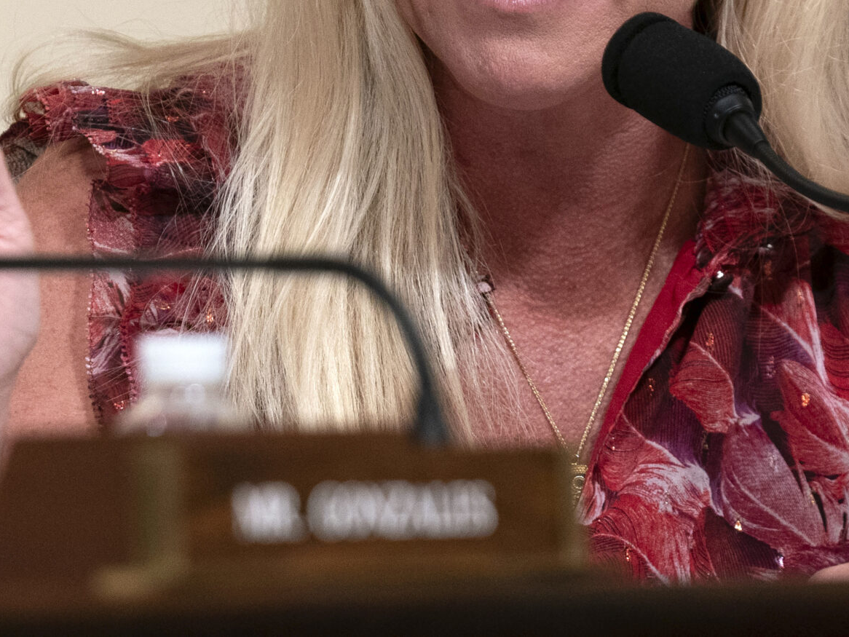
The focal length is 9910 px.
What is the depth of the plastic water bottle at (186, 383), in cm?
266.4
